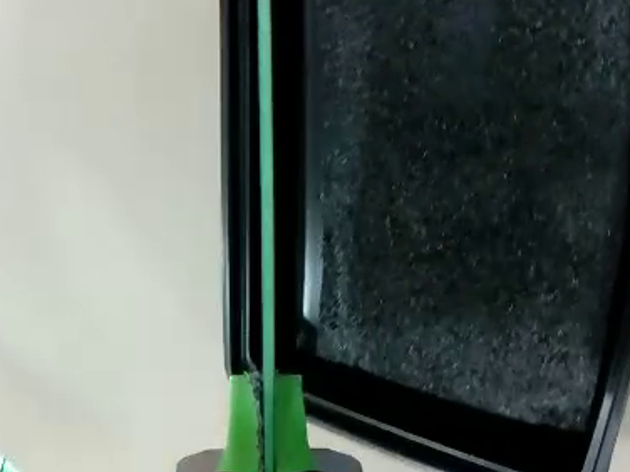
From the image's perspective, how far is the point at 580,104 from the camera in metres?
0.148

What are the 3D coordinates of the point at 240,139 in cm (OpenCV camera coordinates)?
(-2.4, -3.1, 19.3)

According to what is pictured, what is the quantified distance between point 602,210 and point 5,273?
36.9 centimetres

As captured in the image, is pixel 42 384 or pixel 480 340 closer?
pixel 480 340

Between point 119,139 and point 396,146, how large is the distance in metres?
0.149

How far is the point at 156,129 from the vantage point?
0.843 ft

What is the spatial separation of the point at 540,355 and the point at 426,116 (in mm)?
78

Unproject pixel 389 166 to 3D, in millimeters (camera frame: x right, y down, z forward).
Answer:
(23, -22, 186)

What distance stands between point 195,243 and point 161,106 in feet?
0.203

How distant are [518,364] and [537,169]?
0.058 meters

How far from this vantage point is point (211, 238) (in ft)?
0.827

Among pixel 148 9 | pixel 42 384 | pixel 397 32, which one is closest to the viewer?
pixel 397 32

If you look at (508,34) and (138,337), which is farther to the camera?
(138,337)

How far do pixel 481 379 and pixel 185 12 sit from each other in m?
0.180

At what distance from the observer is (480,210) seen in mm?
171

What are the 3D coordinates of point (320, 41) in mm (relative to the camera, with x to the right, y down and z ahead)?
(3, -64, 191)

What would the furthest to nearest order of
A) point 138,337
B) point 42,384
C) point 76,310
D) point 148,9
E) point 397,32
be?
point 42,384 > point 76,310 > point 138,337 > point 148,9 > point 397,32

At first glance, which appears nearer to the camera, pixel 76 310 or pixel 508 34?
pixel 508 34

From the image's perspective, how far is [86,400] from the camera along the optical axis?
1.149ft

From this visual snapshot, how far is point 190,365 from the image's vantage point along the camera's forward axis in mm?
280

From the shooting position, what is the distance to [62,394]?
14.48 inches

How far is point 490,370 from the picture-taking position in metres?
0.179

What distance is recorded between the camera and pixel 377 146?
0.188 meters
